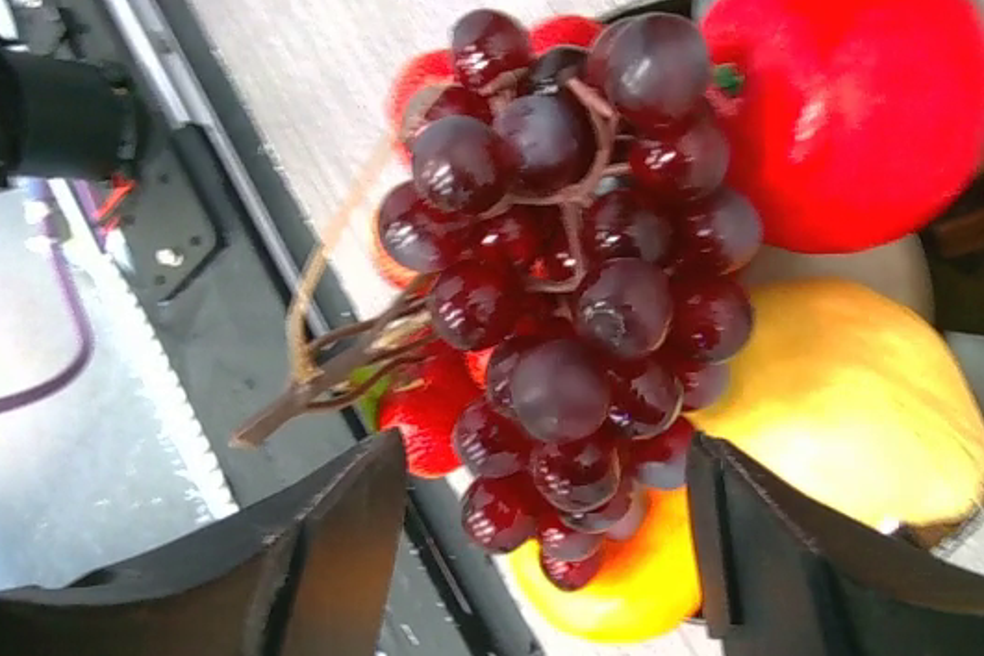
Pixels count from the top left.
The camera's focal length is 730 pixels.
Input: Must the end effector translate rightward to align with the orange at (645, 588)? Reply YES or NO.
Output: YES
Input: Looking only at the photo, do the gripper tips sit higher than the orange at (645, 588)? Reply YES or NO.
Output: YES
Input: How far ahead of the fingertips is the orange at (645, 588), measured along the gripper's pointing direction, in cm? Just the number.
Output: 1.0
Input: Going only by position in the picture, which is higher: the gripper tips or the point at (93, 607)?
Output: the gripper tips
